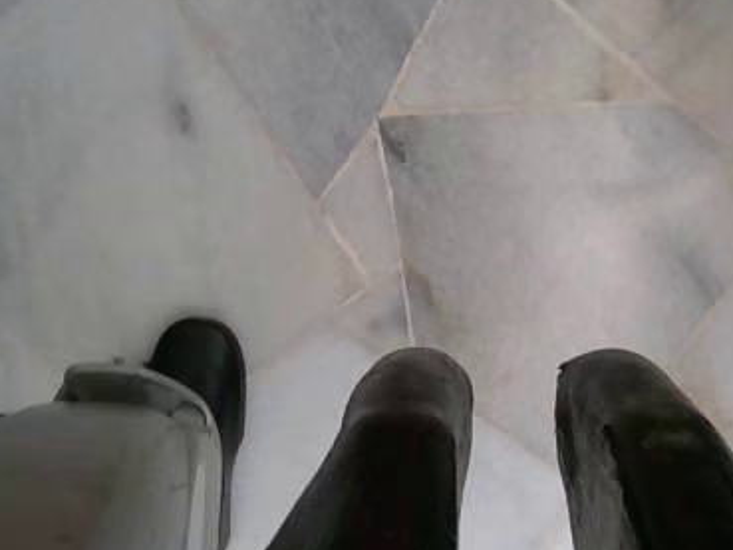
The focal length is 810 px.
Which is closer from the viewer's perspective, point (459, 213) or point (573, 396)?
point (573, 396)

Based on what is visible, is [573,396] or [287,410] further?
[287,410]

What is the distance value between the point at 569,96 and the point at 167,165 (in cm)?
33.0

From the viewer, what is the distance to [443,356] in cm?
8.8

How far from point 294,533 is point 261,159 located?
60.1 centimetres

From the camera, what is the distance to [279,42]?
0.653m

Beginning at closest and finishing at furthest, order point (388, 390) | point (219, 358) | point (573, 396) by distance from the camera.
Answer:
point (388, 390) < point (573, 396) < point (219, 358)

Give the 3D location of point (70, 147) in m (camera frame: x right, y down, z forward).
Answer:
(-0.223, -0.094, 0.643)

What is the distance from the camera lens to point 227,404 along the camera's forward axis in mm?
613

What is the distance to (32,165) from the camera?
641 millimetres

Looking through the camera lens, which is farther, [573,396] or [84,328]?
[84,328]

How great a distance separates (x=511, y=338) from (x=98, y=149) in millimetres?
358

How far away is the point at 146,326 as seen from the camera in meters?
0.645

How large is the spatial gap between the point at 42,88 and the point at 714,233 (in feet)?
1.834

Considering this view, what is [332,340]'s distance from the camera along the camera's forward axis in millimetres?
655

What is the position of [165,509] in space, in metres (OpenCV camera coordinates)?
(-0.054, 0.064, 0.219)

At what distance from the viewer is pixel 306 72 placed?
0.654 meters

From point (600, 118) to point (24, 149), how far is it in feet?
1.496

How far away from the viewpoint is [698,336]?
68.4cm

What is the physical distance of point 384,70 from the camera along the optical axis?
2.160ft

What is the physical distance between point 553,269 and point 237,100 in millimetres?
290

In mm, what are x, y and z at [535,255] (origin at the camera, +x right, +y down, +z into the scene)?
(142, -15, 670)

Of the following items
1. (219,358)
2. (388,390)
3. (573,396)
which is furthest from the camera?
(219,358)
